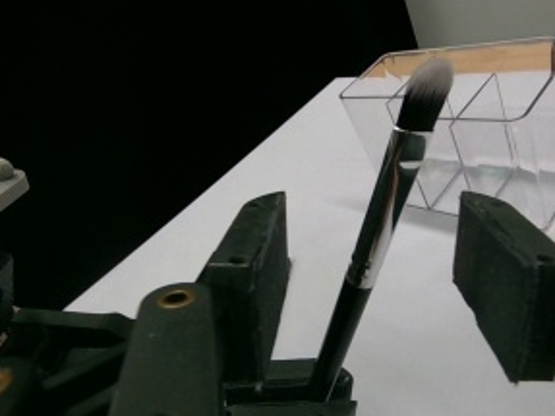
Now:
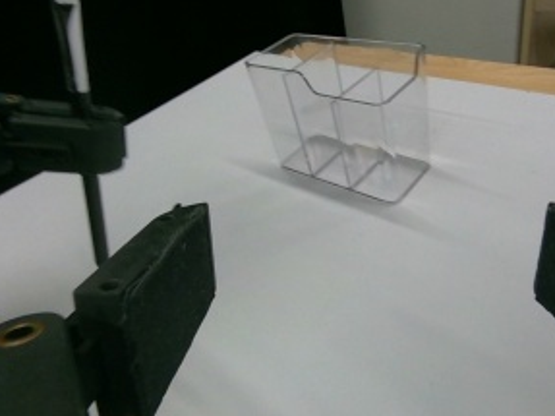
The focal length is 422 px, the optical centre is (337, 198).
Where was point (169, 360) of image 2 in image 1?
on the gripper
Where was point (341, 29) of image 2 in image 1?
[412, 40]
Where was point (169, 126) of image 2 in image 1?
[262, 171]
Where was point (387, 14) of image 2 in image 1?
[458, 12]
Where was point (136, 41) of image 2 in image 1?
[218, 90]
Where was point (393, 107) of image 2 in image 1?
[531, 117]
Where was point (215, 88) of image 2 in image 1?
[301, 123]
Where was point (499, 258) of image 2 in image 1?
out of view
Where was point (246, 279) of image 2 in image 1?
[376, 343]
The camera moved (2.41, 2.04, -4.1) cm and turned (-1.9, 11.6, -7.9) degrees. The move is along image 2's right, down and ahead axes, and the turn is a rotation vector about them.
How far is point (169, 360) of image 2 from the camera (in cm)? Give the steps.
Match in image 1: it moves with the camera, so can't triangulate
Depth: about 7.4 cm
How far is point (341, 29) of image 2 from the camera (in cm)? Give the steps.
Match in image 1: (412, 40)
Lens distortion: small
Without the rotation = (412, 40) rotated by (1.9, -11.6, 7.9) degrees = (348, 33)
Shift in x = 348 - 341 = 7 px, too small to triangulate
Depth: about 162.3 cm
